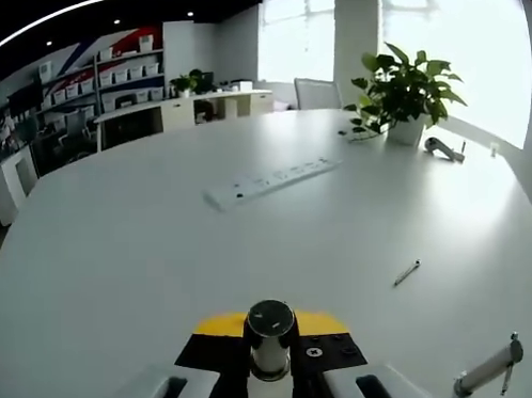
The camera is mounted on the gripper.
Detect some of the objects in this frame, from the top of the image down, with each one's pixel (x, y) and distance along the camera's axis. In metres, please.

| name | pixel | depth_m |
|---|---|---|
| white storage bin | [145, 42] | 3.171 |
| white storage bin | [135, 73] | 3.411 |
| white storage bin | [120, 76] | 3.256 |
| white storage bin | [105, 78] | 3.099 |
| green potted plant | [184, 84] | 2.533 |
| office chair | [311, 94] | 1.429 |
| white storage bin | [156, 94] | 3.936 |
| green potted plant | [402, 95] | 0.551 |
| white storage bin | [141, 95] | 3.759 |
| white storage bin | [109, 106] | 3.457 |
| white cabinet | [177, 113] | 2.347 |
| white power strip | [228, 196] | 0.338 |

